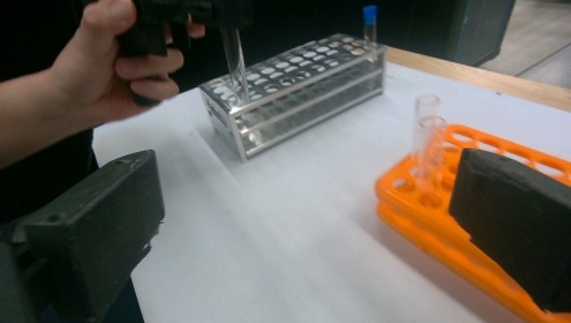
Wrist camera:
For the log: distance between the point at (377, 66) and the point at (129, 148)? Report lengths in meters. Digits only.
0.381
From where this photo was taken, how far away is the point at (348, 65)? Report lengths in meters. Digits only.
0.380
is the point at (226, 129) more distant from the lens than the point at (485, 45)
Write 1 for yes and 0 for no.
0
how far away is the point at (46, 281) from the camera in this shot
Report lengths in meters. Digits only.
0.055
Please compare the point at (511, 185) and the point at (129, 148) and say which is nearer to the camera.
point at (511, 185)
